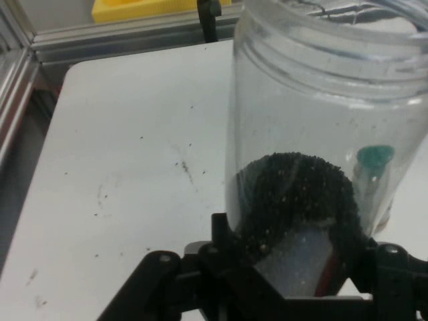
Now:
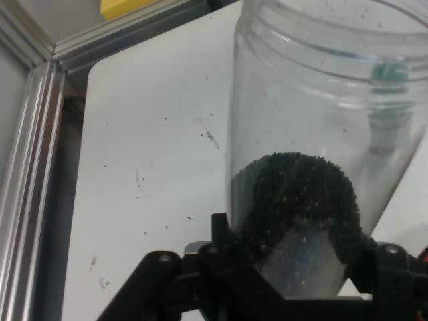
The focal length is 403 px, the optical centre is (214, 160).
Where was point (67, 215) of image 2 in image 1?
[8, 213]
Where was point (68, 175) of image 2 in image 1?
[18, 171]
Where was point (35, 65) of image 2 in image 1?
[9, 49]
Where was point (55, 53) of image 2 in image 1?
[33, 42]
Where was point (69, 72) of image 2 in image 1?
[44, 64]
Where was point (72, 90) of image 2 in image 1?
[43, 83]
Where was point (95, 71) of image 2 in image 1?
[75, 72]
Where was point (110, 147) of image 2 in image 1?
[76, 155]
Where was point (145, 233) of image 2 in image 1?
[96, 255]
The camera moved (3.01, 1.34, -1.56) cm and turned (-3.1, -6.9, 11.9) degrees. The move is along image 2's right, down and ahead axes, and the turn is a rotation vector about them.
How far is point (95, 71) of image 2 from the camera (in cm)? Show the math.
Same point in image 1: (75, 72)
Lens distortion: small
With the camera's turn undone = (75, 72) rotated by (3.1, 6.9, -11.9) degrees = (109, 78)
Shift in x = 109 - 95 = 14 px
Pixels from centre = 109 - 214 = -105 px
Depth = (focal length × move right - pixels from centre × move ahead) / shift = (403 × 3.01 - (-105) × (-1.56)) / 14 = (1213.03 - 163.8) / 14 = 1049.23 / 14 = 74.9 cm
